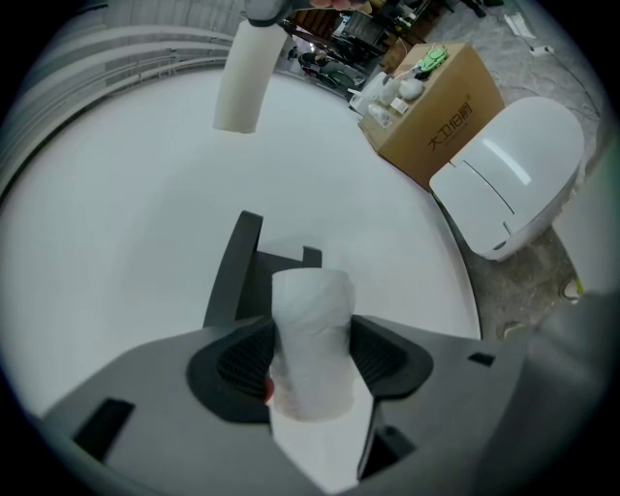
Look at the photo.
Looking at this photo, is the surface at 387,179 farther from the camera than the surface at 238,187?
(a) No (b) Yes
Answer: (b) Yes
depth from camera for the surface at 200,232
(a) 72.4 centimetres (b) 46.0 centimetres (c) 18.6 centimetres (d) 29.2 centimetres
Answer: (c) 18.6 centimetres
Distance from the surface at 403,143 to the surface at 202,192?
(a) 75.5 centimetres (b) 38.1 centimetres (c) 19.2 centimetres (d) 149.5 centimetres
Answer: (a) 75.5 centimetres
